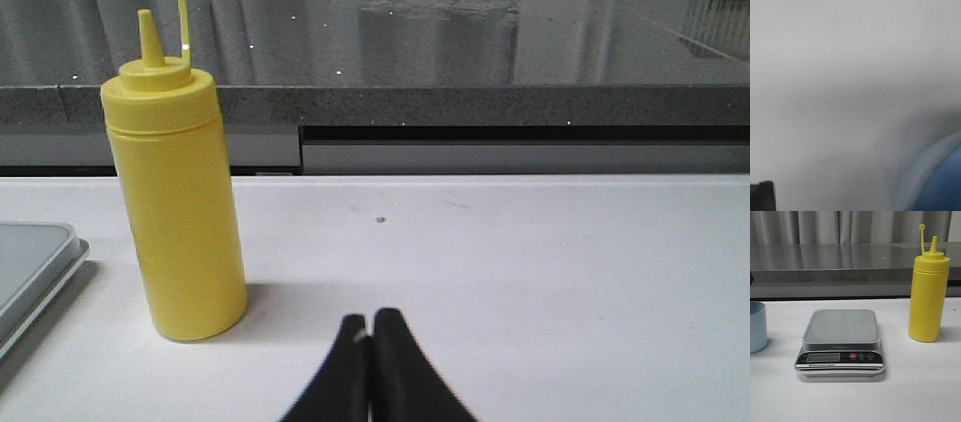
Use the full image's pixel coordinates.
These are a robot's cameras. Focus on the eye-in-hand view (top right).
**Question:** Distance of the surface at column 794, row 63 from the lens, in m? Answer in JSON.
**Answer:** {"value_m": 0.186}

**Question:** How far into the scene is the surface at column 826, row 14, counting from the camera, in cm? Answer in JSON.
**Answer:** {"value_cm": 18.7}

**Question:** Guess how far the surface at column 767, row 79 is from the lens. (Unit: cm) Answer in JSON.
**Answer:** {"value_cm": 18.5}

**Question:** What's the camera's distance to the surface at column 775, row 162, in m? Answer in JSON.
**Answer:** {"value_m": 0.183}

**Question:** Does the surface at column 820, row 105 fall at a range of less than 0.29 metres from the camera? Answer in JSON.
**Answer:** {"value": true}

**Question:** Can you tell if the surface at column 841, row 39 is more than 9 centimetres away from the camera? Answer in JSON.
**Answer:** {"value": true}

